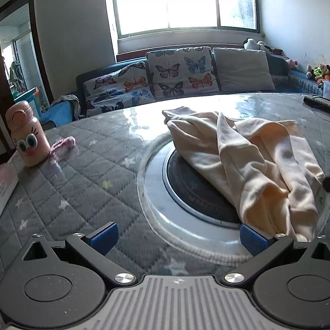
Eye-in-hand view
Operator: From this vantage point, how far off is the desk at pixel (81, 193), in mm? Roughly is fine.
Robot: 285 mm.
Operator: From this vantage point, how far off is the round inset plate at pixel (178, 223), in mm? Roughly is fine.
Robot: 222 mm.
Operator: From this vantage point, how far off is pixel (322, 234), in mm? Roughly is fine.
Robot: 162 mm.
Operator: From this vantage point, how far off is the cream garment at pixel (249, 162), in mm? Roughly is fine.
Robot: 232 mm.
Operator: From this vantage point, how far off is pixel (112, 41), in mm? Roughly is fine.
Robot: 1589 mm.
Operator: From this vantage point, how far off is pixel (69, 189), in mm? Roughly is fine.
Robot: 296 mm.
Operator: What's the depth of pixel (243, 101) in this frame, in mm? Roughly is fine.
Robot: 513 mm.
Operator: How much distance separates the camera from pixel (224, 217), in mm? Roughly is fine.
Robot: 218 mm.
